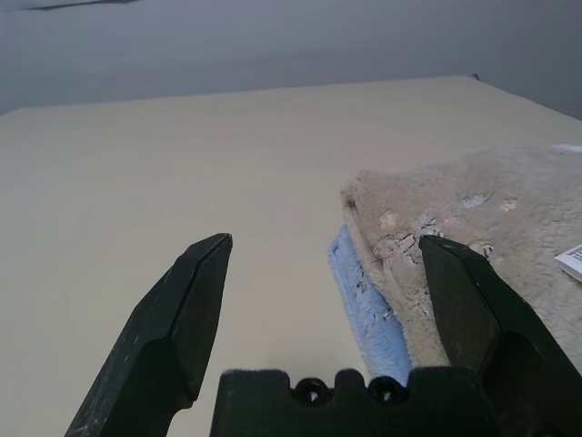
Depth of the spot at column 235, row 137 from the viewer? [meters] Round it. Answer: Approximately 0.59 m.
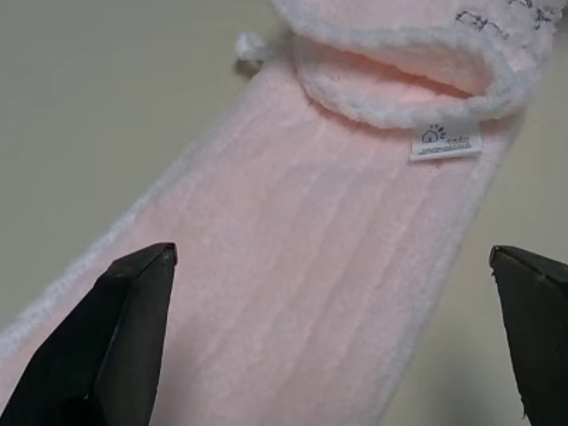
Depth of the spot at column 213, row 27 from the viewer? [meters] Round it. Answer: Approximately 0.33 m.
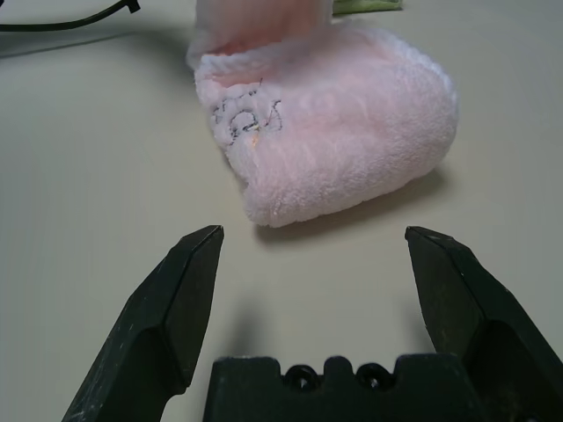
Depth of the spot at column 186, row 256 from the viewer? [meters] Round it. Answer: Approximately 0.10 m.
